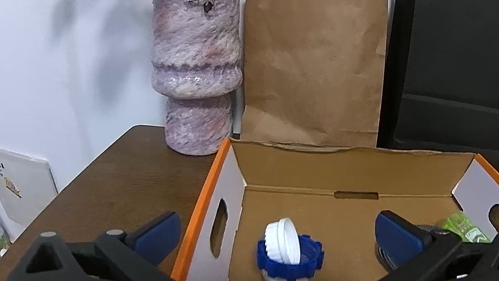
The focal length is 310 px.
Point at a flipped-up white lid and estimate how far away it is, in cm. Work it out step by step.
Location: (286, 252)
Endpoints: (278, 220), (285, 264)
Size in pixels = sqrt((285 - 278)^2 + (264 - 220)^2) = 45 px
True size ≈ 3.4 cm
Depth = focal length * true size / size in pixels = 310 * 3.4 / 45 = 23.4 cm
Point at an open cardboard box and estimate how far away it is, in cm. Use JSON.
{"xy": [346, 170], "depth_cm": 36.6}
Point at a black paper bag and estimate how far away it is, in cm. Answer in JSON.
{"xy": [469, 57], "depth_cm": 34.0}
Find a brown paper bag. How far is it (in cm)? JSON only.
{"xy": [313, 61], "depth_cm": 41.5}
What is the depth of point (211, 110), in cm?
43.1
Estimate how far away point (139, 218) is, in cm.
31.5
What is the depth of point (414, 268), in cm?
7.2
